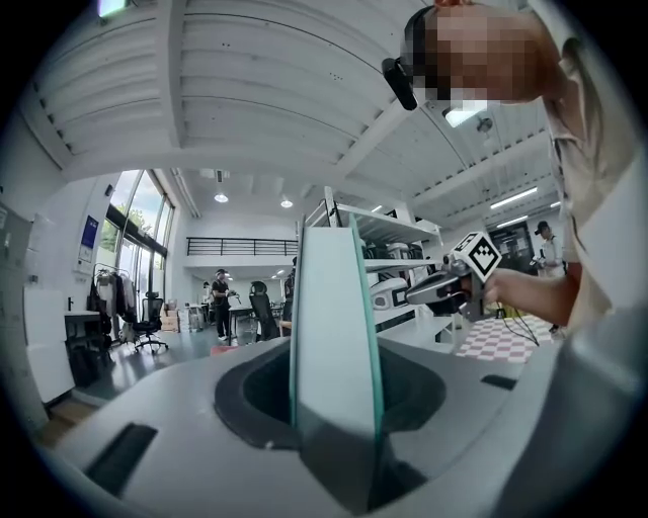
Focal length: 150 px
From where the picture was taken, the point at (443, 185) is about 234 cm away.
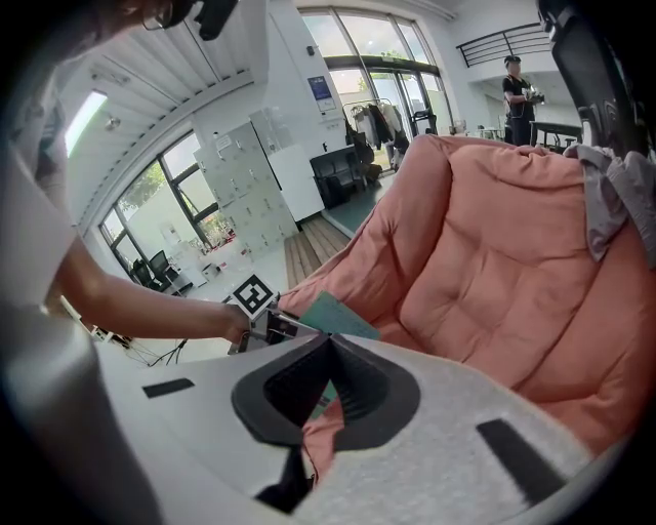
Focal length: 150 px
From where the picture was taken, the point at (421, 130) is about 215 cm away.
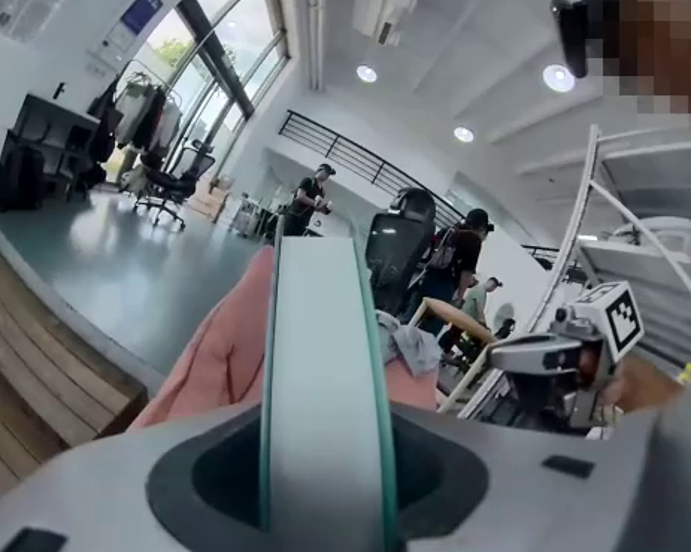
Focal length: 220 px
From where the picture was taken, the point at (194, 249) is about 204 cm away.
